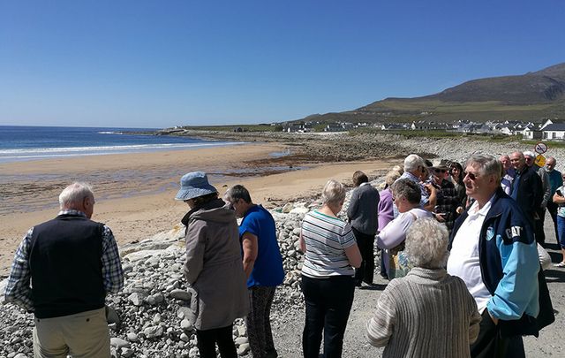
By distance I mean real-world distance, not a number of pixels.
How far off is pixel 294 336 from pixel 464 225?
2.78 m

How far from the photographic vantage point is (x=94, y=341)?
9.82ft

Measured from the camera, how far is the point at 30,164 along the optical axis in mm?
30938

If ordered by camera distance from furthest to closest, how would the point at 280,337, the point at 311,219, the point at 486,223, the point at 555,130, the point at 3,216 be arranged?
1. the point at 555,130
2. the point at 3,216
3. the point at 280,337
4. the point at 311,219
5. the point at 486,223

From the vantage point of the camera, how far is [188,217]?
335cm

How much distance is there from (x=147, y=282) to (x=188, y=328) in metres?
1.03

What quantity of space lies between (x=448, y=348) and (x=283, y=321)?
10.5 feet

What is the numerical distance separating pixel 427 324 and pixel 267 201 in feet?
48.9

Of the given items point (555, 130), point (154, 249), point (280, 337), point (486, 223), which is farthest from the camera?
point (555, 130)

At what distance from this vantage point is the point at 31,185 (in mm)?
21266

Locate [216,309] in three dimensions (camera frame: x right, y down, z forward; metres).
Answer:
(-0.57, 1.12, 3.40)

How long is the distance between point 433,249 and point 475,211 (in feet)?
3.00

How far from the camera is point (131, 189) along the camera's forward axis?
20703 mm

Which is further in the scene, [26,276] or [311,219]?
[311,219]

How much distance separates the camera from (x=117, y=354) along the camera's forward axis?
166 inches

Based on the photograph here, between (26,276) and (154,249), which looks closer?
(26,276)

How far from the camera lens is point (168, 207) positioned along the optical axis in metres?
16.2

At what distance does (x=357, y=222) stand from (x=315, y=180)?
18.2 m

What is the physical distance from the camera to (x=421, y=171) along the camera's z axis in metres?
5.75

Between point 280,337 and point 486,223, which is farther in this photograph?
point 280,337

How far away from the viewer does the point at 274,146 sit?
6381 cm

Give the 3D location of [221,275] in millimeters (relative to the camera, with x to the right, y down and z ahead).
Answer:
(-526, 826, 3391)

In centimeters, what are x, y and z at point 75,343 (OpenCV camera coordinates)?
(-153, 121, 292)
